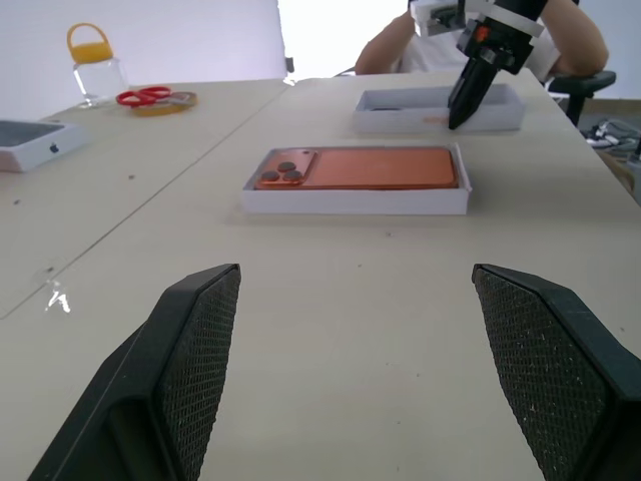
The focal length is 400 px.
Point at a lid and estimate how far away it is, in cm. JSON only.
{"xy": [92, 52], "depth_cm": 65.9}
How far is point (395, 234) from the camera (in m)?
0.28
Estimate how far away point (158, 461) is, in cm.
6.2
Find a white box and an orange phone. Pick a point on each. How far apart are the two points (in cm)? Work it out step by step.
White box: at (431, 200), depth: about 28.9 cm
Orange phone: at (359, 167), depth: about 32.9 cm
Difference across the image: about 5.8 cm
Depth difference = 32.9 - 28.9 = 4.0 cm
Straight-line distance = sqrt(difference across the image^2 + depth difference^2) = sqrt(5.8^2 + 4.0^2) = 7.0 cm
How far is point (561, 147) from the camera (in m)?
0.37
